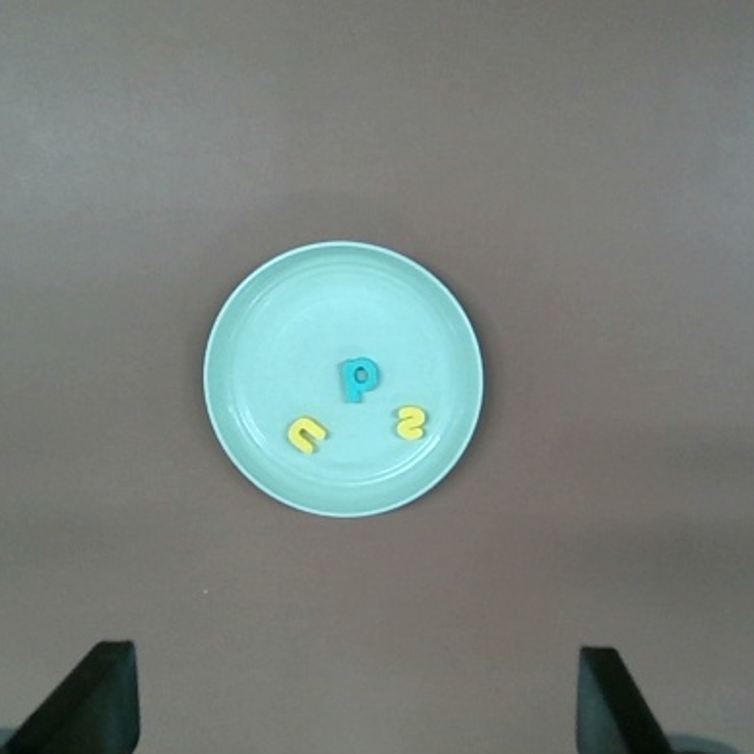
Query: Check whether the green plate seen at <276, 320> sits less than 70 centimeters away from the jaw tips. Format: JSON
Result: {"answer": true}
